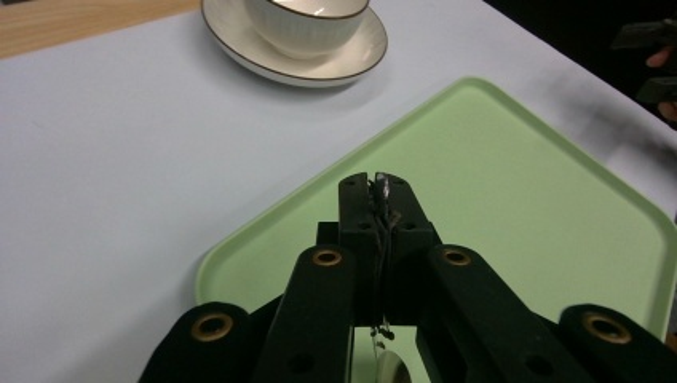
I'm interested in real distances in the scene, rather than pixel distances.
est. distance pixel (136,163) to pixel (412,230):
23.0 cm.
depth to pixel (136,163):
24.4 cm.
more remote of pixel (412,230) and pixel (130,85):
Pixel (130,85).
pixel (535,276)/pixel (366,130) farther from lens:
Pixel (366,130).
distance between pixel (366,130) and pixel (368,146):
3.4 cm.
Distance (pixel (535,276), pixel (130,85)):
36.3 cm.
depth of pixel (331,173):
26.8 cm.
